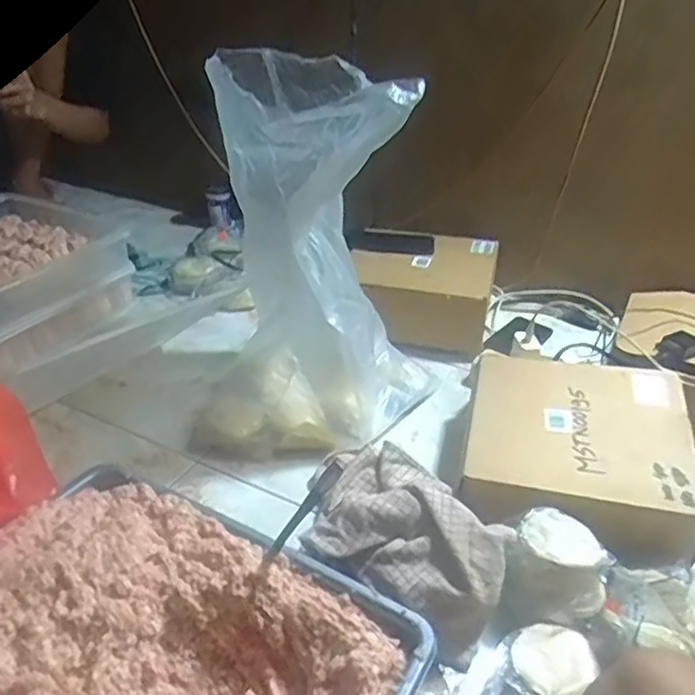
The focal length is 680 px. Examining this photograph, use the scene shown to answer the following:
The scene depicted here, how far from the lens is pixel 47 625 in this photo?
0.525 m

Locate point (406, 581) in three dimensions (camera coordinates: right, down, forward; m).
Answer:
(0.058, 0.231, 0.673)

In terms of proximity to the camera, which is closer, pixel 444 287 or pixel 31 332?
pixel 31 332

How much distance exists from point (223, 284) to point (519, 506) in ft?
2.273

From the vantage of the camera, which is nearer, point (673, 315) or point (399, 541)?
point (399, 541)

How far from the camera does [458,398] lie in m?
1.068

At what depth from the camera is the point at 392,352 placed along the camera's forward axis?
99.8 cm

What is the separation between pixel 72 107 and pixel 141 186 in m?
0.246

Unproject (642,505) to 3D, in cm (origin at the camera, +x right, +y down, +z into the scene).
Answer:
(30.7, 16.5, 71.2)

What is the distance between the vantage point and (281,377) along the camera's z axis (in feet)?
3.110

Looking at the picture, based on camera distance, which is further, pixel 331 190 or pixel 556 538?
pixel 331 190

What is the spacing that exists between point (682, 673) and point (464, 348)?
2.293ft

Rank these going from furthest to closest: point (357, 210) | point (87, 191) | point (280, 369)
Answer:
point (87, 191), point (357, 210), point (280, 369)

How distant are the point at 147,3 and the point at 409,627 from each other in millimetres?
1332

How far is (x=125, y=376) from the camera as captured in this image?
3.398 feet

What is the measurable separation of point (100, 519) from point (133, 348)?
45.9 centimetres

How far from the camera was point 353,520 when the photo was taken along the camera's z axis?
72.1 centimetres

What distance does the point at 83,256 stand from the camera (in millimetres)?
1045

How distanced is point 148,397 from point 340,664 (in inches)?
23.66

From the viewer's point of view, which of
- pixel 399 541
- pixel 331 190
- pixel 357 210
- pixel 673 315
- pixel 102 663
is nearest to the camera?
pixel 102 663

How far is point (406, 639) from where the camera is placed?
554 millimetres

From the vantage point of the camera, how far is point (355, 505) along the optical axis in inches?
28.72

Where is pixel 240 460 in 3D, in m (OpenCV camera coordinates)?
(-0.141, 0.149, 0.899)
